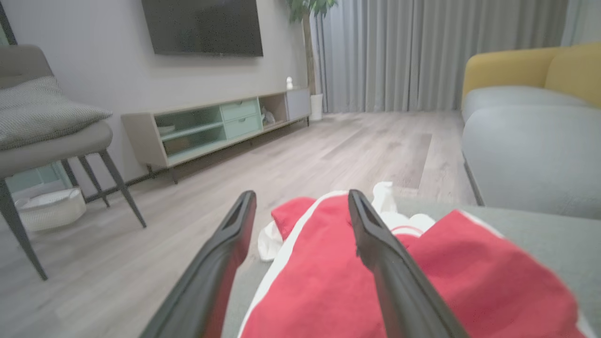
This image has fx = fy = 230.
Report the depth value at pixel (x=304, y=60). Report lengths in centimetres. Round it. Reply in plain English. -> Estimated at 334 cm.
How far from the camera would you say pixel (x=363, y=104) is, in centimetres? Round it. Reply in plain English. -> The depth is 359 cm.
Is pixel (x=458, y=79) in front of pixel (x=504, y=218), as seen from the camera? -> no
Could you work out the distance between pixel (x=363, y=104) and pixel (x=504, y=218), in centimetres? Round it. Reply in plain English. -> 356 cm
